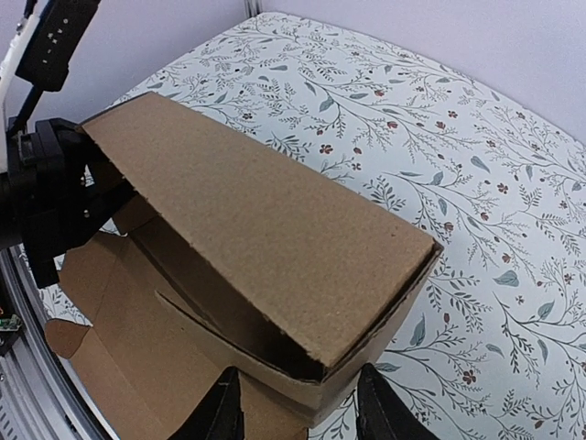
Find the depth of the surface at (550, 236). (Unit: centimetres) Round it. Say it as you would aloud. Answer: Thirty centimetres.
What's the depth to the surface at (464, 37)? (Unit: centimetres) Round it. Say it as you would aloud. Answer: Forty-three centimetres.
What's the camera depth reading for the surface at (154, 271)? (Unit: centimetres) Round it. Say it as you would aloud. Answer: Nineteen centimetres.
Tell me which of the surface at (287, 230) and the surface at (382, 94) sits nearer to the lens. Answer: The surface at (287, 230).
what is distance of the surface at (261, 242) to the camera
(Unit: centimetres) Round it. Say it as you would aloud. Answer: Eight centimetres.
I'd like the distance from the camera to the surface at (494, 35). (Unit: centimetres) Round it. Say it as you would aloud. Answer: Thirty-eight centimetres.
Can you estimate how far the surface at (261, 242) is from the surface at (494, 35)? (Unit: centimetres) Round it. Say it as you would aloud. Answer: Fifty-five centimetres.
